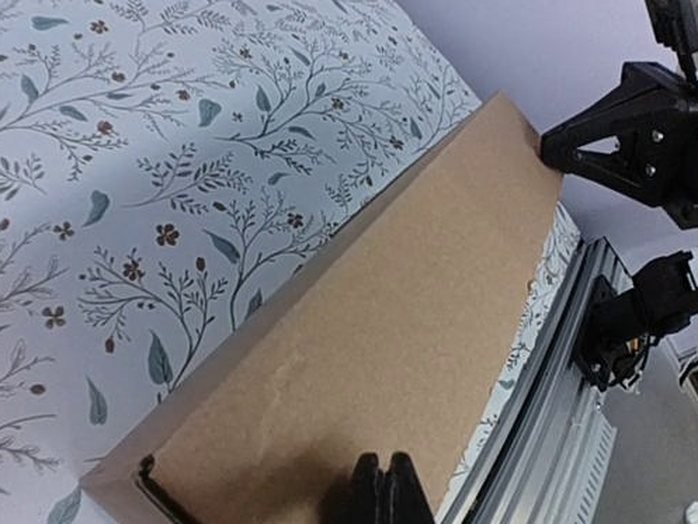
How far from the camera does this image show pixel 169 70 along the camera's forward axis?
0.358 m

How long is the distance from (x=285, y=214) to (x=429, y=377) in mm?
262

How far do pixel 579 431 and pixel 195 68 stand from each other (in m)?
0.521

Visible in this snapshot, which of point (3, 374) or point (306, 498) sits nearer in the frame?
point (306, 498)

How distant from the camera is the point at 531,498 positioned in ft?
1.217

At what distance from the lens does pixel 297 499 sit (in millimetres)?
88

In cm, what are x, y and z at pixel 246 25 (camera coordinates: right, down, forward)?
(-10.7, -23.7, 43.9)

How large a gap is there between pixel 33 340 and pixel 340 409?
20.8 centimetres

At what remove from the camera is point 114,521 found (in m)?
0.205

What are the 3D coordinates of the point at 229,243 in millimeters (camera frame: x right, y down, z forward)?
(-82, -12, 324)

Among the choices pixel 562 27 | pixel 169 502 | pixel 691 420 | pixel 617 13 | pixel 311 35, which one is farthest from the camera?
pixel 691 420

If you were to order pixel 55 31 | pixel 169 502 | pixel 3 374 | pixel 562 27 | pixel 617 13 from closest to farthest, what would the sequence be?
pixel 169 502
pixel 3 374
pixel 55 31
pixel 617 13
pixel 562 27

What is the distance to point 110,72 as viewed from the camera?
0.322 metres

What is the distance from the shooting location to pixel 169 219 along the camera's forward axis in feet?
0.997

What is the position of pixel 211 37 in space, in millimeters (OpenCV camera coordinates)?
(-132, -207, 402)

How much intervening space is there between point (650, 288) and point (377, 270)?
49.1 cm

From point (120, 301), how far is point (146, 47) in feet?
0.738

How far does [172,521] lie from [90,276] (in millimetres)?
219

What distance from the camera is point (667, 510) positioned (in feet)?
1.607

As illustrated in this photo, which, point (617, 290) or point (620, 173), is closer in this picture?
point (620, 173)

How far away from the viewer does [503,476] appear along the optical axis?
0.371 metres

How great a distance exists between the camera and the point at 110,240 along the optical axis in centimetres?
27.3
